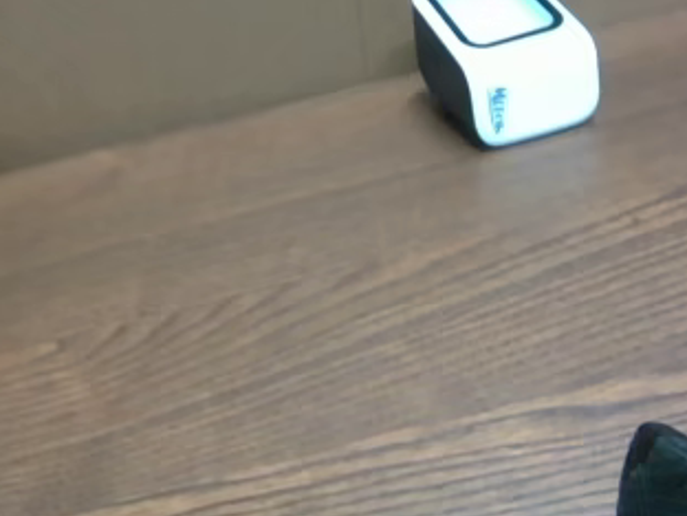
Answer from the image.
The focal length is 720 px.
I want to know how far the spot at pixel (x=329, y=248) is from the camera. Give it in inches. -> about 16.9 inches
Is the spot at pixel (x=313, y=378) nearer the camera than the spot at pixel (x=324, y=208), or is it the reverse? -> the spot at pixel (x=313, y=378)
Is it the spot at pixel (x=245, y=62) or the spot at pixel (x=516, y=292) that's closer to the camera? -> the spot at pixel (x=516, y=292)
Is the spot at pixel (x=393, y=369) out past 20 inches from the camera? -> no
